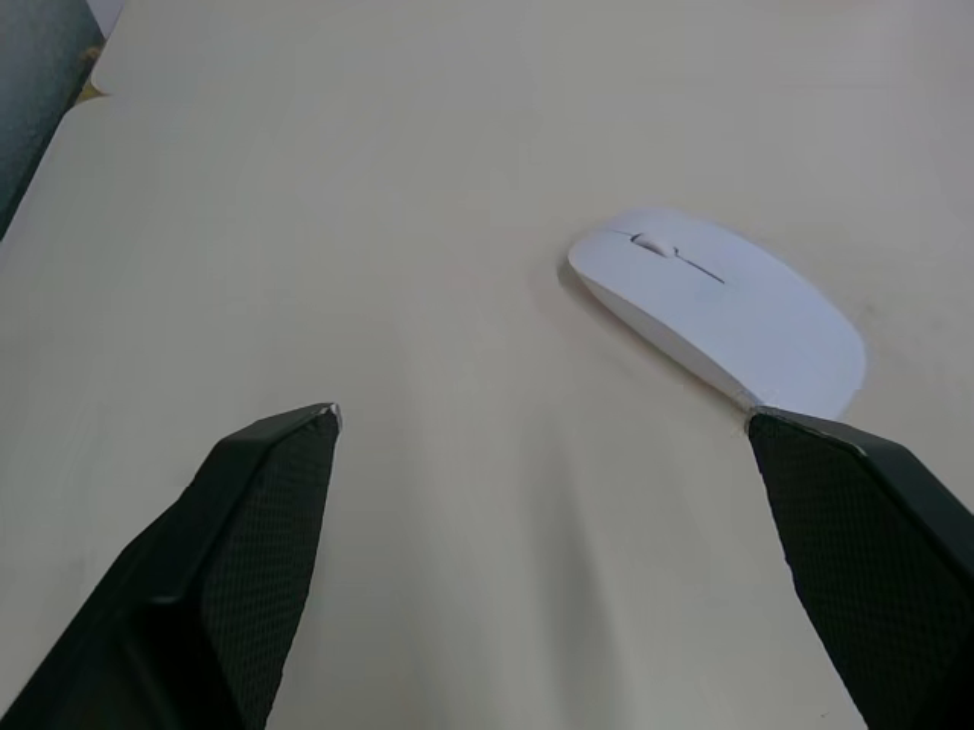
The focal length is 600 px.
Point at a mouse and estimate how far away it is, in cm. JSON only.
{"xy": [702, 292], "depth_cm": 22.2}
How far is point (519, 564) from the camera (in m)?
0.169
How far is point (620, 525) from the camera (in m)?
0.176
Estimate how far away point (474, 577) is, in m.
0.166
